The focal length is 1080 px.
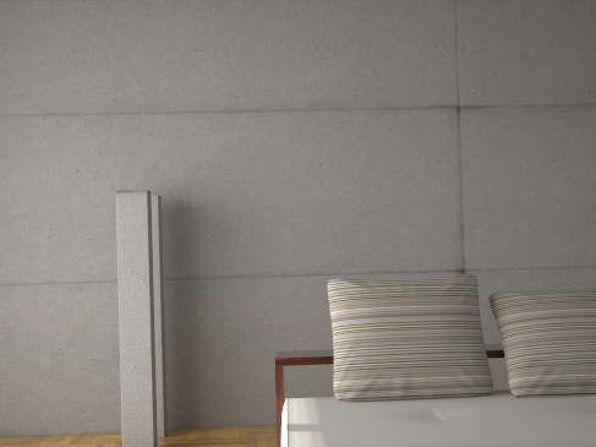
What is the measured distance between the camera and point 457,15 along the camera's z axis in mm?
8054

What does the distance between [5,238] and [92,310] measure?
0.81 m

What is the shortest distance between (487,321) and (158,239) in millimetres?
2489

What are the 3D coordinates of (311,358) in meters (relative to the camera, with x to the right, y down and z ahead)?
(0.07, 0.69, 5.58)

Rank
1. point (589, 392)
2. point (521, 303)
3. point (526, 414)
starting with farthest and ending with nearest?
1. point (521, 303)
2. point (589, 392)
3. point (526, 414)

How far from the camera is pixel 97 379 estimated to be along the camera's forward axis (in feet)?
26.1

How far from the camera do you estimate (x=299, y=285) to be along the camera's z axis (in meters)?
7.98

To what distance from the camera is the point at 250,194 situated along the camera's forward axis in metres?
8.00

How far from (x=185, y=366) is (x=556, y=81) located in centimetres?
348

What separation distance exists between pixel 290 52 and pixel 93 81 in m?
1.45

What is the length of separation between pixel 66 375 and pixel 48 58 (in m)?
2.30

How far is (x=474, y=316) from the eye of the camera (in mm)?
5484

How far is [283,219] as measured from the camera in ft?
26.2

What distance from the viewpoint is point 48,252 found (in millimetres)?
7968

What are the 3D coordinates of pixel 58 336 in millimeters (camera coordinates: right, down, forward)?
(-1729, 815, 7954)

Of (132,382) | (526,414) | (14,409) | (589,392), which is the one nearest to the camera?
(526,414)

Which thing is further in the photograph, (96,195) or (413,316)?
(96,195)

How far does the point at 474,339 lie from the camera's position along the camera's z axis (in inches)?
212

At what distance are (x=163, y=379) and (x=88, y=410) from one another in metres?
0.71

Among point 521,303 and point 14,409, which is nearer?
point 521,303

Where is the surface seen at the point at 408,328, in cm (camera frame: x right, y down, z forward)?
(55, 52, 536)

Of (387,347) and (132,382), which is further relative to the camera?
(132,382)

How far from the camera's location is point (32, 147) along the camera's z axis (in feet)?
26.2
